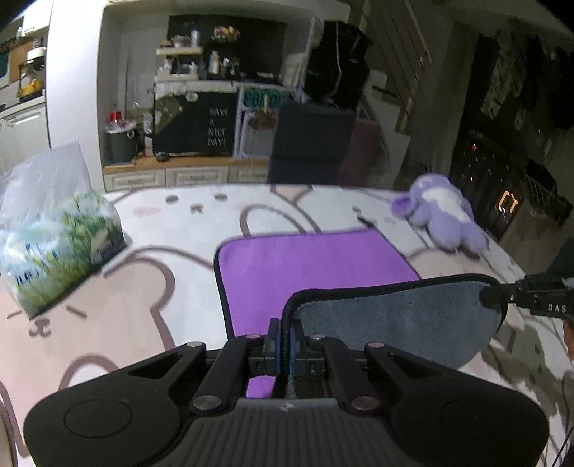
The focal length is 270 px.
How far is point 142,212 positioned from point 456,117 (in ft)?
10.20

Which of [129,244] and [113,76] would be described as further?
[113,76]

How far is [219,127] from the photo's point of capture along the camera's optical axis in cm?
176.9

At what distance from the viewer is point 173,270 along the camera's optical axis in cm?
31.4

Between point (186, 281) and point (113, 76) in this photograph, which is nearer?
point (186, 281)

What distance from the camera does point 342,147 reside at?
3.917ft

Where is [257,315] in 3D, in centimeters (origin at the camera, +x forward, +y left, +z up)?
(28.1, 3.0, -5.7)

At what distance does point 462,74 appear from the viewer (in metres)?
1.88

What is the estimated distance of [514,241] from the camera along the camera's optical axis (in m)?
1.78

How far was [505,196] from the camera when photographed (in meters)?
2.00

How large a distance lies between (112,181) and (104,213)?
6.066ft

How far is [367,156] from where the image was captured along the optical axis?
6.409 feet

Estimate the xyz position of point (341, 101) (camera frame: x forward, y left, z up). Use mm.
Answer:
(1743, -422, 1220)

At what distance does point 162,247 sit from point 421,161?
3.33 m

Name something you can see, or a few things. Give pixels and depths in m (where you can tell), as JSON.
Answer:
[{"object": "clear plastic tissue pack", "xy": [53, 230]}, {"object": "bear-print bed cover", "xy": [150, 280], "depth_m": 0.294}]

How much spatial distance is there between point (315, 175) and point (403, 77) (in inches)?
59.83

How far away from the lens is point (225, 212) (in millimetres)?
428

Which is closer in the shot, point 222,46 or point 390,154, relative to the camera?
point 222,46
